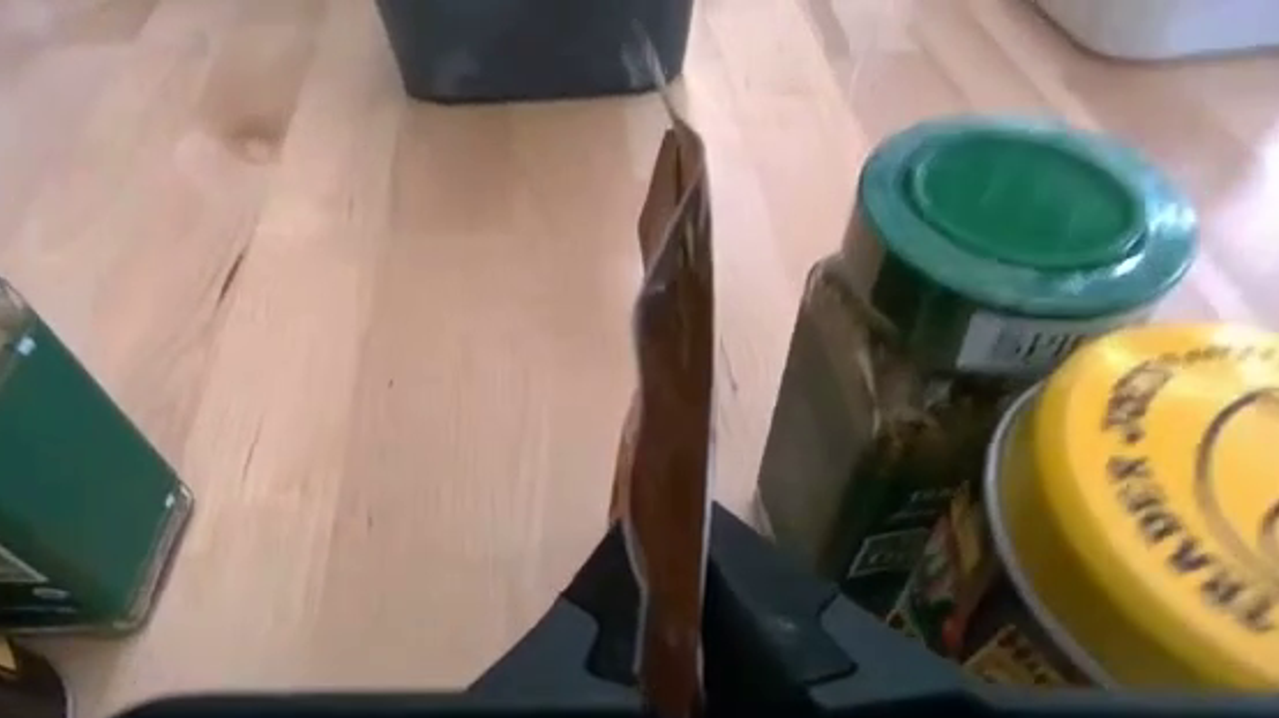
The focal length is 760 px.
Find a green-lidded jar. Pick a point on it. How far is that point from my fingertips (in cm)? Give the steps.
Where the fingertips would meet: pixel (662, 547), depth ≈ 10.9 cm
Green-lidded jar: pixel (1019, 245), depth ≈ 10.1 cm
Ahead = object depth - fingertip depth = 10.1 - 10.9 = -0.8 cm
Right of the fingertips ≈ 4.8 cm
Down from the fingertips ≈ -4.2 cm
Total distance = √(ahead² + right² + down²) = √((-0.8)² + 4.8² + (-4.2)²) = 6.4 cm
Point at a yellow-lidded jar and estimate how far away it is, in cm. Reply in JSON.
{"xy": [1157, 469], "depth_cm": 7.6}
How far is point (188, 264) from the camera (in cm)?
26.4
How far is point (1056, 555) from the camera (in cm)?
7.7
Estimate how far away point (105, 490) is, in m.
0.165
